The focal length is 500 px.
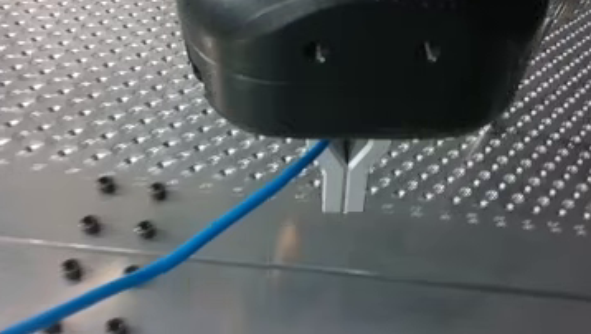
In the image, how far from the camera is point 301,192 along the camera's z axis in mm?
328

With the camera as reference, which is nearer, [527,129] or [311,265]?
[311,265]

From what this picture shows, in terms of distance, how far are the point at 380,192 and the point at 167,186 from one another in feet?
0.46

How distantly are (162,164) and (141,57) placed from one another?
0.419 ft

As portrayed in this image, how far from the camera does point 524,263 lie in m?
0.32

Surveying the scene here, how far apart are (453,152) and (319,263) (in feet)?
0.52

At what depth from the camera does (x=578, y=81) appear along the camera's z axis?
1.643 feet

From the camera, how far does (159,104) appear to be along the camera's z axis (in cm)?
36.9

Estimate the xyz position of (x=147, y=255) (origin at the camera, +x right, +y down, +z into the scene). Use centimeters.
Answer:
(-8.1, 4.8, 27.5)

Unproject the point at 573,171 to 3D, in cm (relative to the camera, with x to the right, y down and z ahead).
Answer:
(22.2, 0.3, 39.7)

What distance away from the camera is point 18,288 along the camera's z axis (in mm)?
250

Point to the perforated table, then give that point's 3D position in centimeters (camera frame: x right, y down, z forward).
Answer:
[463, 258], at (10.4, 5.7, 31.0)

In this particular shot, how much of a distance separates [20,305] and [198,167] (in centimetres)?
12.9

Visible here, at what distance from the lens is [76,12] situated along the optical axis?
439 millimetres

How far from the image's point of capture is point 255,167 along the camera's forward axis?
0.34m

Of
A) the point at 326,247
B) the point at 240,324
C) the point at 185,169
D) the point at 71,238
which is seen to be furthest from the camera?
the point at 185,169

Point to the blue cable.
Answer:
(200, 237)

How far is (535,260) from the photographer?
31.9 cm

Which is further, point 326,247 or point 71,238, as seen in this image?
point 326,247
